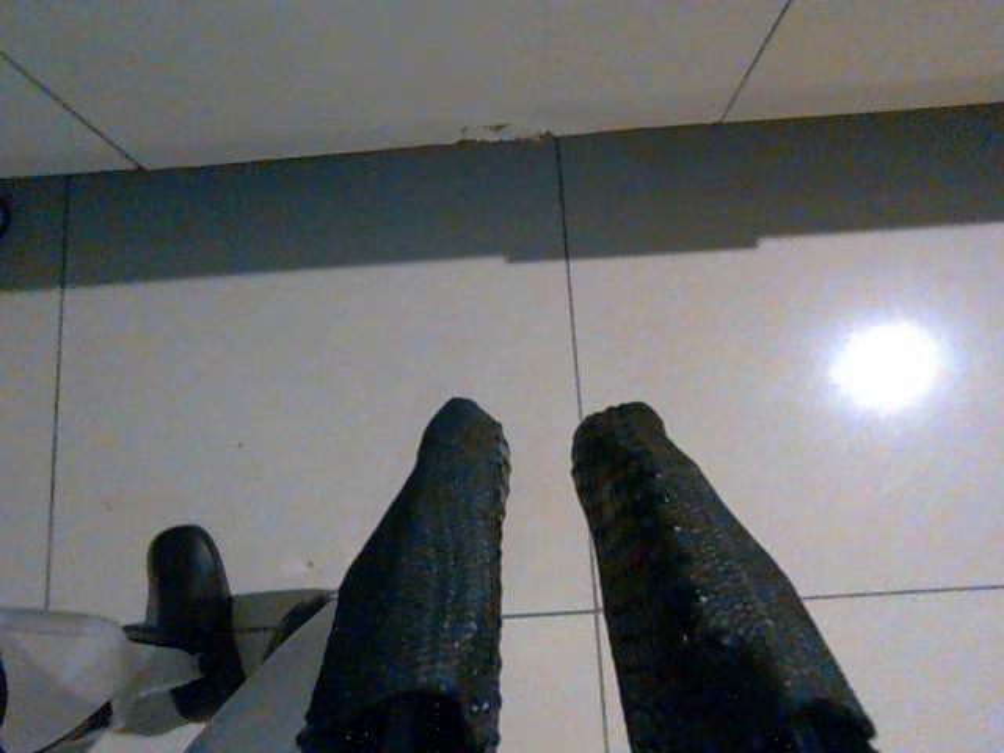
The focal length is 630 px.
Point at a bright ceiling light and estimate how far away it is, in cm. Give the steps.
Location: (887, 366)
Opposite edges: (863, 409), (911, 326)
Apparent size = sqrt((911 - 863)**2 + (409 - 326)**2) = 96 px
Actual size ~ 10.6 cm
Distance from the camera = focal length * actual size / apparent size = 630 * 10.6 / 96 = 69.6 cm
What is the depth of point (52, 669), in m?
0.387
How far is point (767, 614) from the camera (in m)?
0.060
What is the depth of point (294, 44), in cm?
48.1
